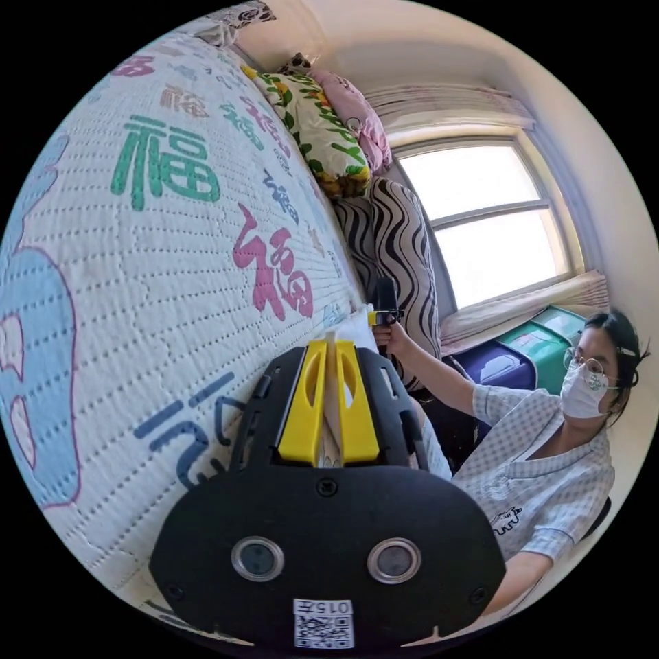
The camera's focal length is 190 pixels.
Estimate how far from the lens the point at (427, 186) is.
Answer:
54.2 inches
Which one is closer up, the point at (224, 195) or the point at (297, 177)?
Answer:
The point at (224, 195)
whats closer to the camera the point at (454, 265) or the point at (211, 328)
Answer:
The point at (211, 328)
